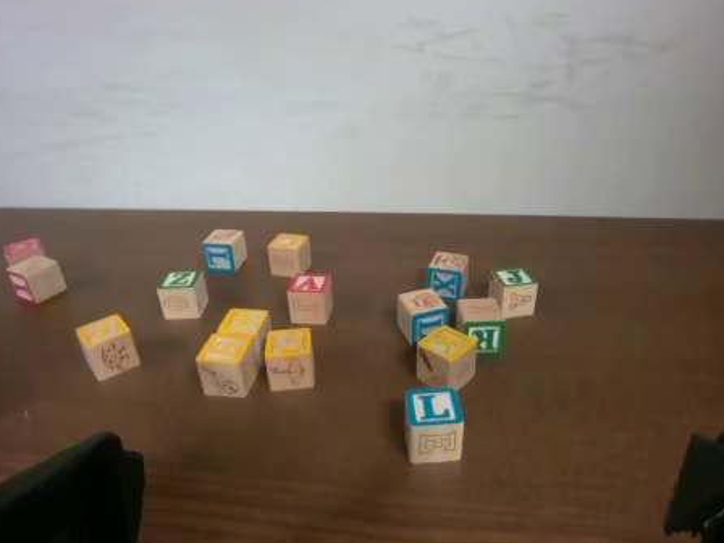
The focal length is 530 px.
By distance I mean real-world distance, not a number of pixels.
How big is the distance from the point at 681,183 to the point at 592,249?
15.5cm

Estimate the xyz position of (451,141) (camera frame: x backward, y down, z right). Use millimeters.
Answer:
(-588, -147, 102)

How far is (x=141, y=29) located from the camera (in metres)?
0.567

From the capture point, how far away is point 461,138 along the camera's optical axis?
1.922 ft

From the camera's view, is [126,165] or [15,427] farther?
[126,165]

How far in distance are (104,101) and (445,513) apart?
0.575m

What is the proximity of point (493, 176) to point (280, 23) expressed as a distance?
28.5 cm

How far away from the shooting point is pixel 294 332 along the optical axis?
373mm

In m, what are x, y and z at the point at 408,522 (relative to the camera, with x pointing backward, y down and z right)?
(-0.271, 0.131, 0.024)

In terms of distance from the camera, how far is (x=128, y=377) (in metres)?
0.386

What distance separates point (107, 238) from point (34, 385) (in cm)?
25.4

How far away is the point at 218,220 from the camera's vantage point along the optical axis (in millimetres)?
631

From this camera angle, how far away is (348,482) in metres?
0.295

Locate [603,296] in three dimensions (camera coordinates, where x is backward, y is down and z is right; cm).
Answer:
(-45.3, 2.2, 21.4)

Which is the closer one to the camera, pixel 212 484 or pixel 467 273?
pixel 212 484

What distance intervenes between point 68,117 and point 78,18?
4.42 inches

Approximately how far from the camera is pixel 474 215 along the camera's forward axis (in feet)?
2.032

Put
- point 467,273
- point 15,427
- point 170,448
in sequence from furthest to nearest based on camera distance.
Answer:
point 467,273 > point 15,427 > point 170,448

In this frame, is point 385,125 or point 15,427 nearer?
point 15,427

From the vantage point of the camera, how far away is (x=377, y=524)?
271mm

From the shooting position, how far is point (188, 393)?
0.367m

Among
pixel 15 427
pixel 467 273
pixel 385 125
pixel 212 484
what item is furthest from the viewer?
pixel 385 125

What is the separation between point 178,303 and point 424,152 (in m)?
0.317
